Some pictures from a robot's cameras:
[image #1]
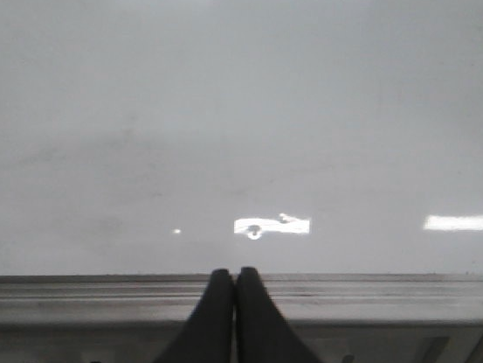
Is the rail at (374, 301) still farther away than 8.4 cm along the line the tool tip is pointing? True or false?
False.

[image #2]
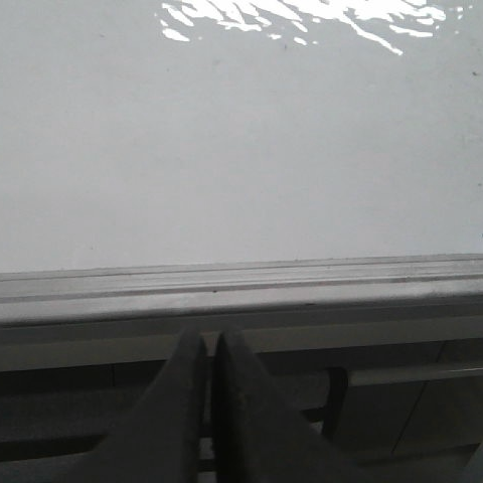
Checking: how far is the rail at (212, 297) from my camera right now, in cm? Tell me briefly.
The rail at (212, 297) sits about 20.0 cm away.

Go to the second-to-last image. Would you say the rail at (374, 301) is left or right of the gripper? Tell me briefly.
Right, I think.

